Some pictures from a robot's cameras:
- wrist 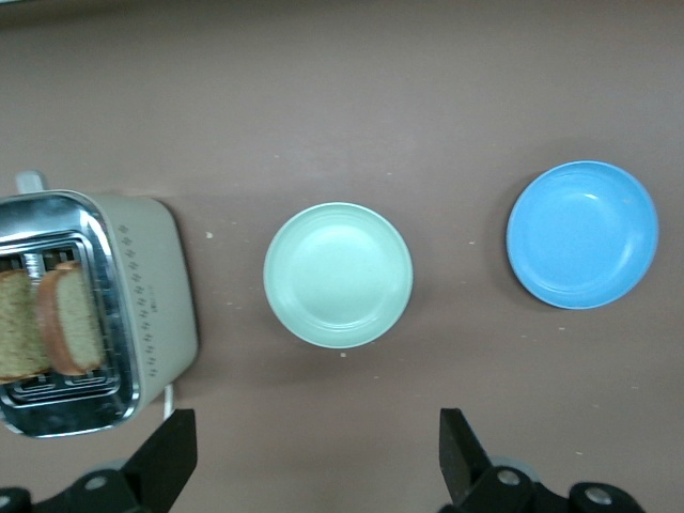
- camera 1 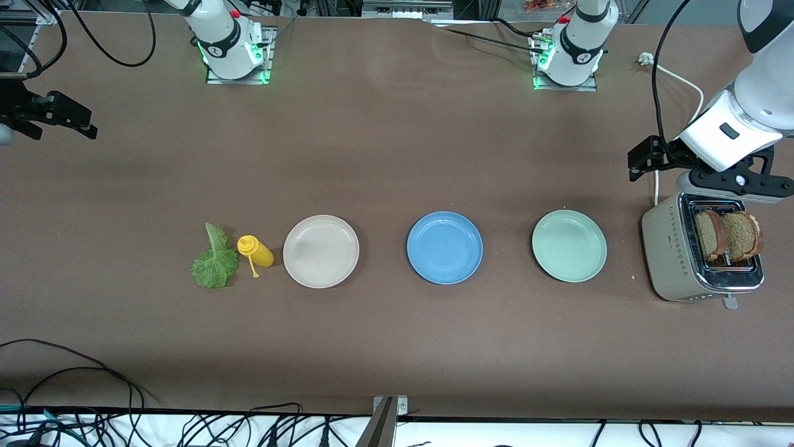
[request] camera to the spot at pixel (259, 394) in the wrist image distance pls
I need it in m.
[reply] 0.606 m
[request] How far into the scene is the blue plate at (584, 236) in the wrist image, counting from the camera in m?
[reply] 0.563 m
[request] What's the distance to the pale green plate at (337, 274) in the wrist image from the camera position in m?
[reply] 0.578 m
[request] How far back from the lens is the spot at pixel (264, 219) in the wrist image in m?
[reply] 0.579 m
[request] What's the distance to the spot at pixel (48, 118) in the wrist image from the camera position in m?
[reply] 0.569 m
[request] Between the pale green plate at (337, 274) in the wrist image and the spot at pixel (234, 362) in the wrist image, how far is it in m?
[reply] 0.200 m
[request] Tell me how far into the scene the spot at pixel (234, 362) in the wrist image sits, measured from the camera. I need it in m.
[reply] 0.601 m
